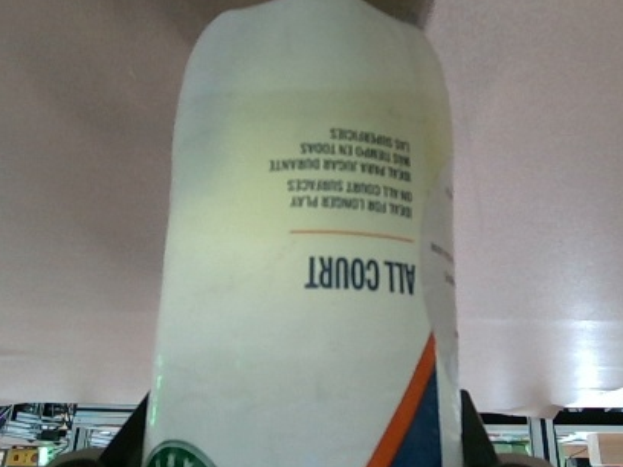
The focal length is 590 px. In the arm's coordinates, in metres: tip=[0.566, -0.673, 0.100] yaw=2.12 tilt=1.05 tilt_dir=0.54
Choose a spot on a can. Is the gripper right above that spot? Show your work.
Can: at (303, 342)
Going straight down, the gripper lands at: (317, 107)
Offset right in the picture ≈ 0.003 m
Offset up in the picture ≈ 0.061 m (measured in the arm's xy plane; from this camera angle, the point appears below the landing spot)
Picture right, in the arm's axes = (cos(yaw), sin(yaw)) = (cos(2.12), sin(2.12)) = (-0.522, 0.853)
Picture up, in the arm's axes = (-sin(yaw), cos(yaw)) = (-0.853, -0.522)
Move = offset right × picture right + offset up × picture up = 0.003 × (-0.522, 0.853) + 0.061 × (-0.853, -0.522) = (-0.054, -0.029) m
New position = tip + move = (0.566, -0.673) + (-0.054, -0.029) = (0.512, -0.702) m
Distance to move = √((-0.054)² + (-0.029)²) = 0.061 m
Lined up (within 0.02 m)? 0.061 ≥ 0.02, so no
